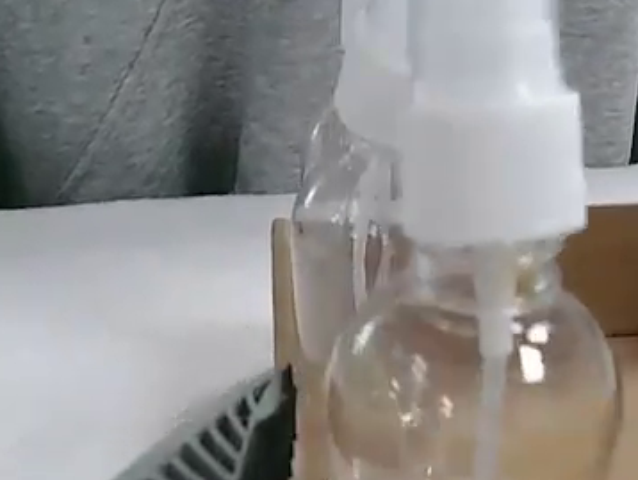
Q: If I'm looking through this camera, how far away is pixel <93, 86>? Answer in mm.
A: 364 mm.
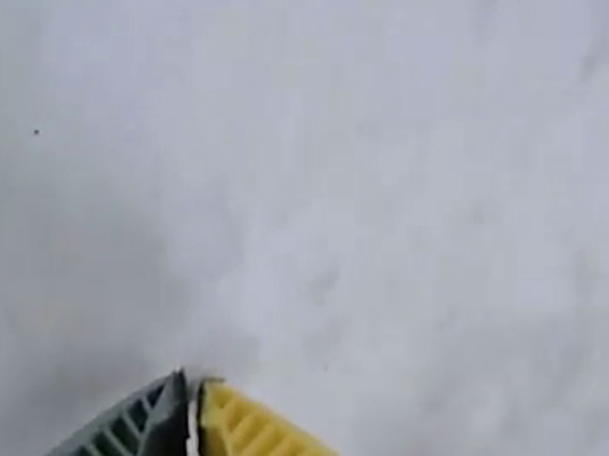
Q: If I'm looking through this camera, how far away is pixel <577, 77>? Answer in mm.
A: 170 mm.
